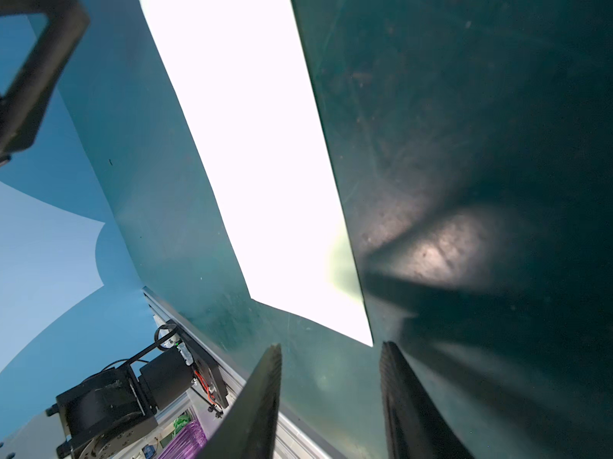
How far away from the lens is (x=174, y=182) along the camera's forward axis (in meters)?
0.220

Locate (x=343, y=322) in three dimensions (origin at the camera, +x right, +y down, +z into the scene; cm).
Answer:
(1.8, 4.0, 12.2)

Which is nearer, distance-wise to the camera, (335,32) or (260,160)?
(335,32)

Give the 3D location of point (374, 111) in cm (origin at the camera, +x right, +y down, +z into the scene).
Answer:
(2.0, -3.3, 7.3)

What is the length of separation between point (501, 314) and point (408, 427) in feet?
0.121

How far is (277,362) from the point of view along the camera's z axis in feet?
0.327

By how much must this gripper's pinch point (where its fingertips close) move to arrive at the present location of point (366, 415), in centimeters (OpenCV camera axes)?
(2.6, 4.5, 4.0)

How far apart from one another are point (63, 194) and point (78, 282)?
0.559 ft

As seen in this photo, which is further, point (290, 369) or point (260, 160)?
point (290, 369)

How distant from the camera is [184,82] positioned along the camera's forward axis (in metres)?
0.146

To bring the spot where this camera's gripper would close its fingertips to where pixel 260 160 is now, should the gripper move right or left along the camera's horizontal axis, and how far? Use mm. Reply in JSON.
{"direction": "left", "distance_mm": 27}

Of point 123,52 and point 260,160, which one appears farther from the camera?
point 123,52

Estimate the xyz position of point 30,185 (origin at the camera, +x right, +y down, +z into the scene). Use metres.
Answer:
(-0.523, -0.080, 0.526)

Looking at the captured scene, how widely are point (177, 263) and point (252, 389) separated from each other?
0.270m

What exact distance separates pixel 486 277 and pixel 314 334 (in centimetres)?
9.8

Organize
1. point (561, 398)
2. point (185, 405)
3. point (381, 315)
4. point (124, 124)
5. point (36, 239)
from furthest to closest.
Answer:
point (36, 239)
point (185, 405)
point (124, 124)
point (381, 315)
point (561, 398)

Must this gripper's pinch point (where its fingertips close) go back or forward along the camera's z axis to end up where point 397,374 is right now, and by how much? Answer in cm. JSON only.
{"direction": "back", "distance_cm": 2.1}

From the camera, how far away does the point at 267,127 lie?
0.109 m

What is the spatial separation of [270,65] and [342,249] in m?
0.072

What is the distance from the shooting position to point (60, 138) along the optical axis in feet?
1.739

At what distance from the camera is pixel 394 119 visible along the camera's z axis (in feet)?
0.227

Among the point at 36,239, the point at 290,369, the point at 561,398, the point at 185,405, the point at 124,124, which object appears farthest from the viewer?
the point at 36,239

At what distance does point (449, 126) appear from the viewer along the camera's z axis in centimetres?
6.0

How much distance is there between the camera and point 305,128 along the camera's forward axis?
0.308 feet

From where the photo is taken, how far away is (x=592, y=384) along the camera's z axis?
0.059 m

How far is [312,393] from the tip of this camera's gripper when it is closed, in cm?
9.5

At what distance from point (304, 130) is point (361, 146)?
25 millimetres
